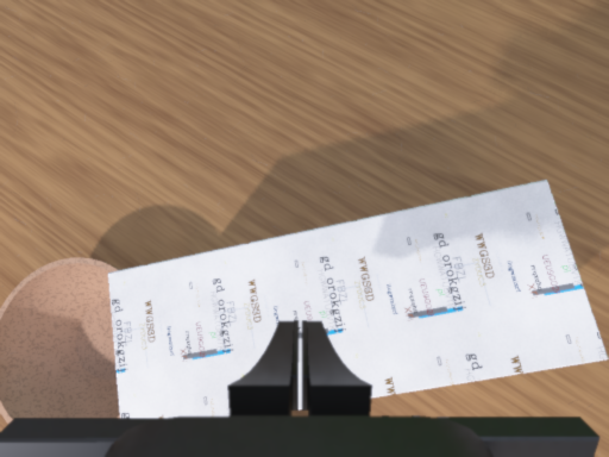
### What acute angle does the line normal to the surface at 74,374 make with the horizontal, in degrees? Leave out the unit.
47

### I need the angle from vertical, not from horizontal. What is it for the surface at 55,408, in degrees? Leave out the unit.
31

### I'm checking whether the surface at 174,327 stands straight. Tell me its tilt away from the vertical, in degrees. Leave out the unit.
90

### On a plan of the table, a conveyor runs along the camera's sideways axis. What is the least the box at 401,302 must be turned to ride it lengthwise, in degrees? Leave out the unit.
11

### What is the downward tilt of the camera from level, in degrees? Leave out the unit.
78

